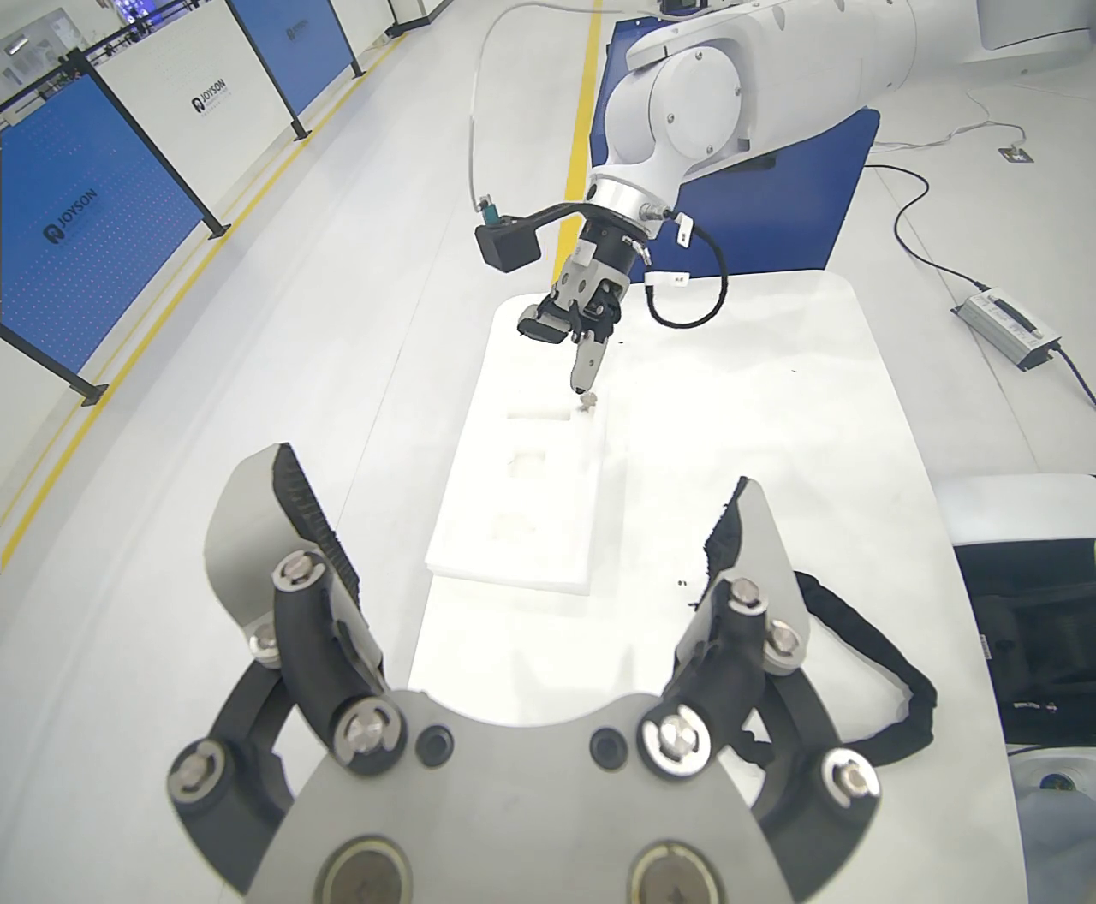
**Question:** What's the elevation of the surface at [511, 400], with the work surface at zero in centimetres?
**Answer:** It's 3.3 cm up.

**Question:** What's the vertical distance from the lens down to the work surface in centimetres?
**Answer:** It's 49.4 cm up.

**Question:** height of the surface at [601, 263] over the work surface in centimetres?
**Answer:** It's 27.0 cm up.

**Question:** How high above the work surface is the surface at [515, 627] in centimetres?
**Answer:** Its height is 0.0 cm.

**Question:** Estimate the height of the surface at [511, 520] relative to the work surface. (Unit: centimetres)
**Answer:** It's 2.9 cm up.

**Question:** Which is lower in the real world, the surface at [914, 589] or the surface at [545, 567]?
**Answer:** It's the surface at [914, 589].

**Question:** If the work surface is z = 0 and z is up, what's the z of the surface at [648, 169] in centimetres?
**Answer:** Its height is 32.6 cm.

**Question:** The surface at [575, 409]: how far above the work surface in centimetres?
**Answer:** Its height is 3.2 cm.

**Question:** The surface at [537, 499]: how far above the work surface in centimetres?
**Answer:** Its height is 3.0 cm.

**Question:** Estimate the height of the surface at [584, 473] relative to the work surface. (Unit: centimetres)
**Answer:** Its height is 3.3 cm.

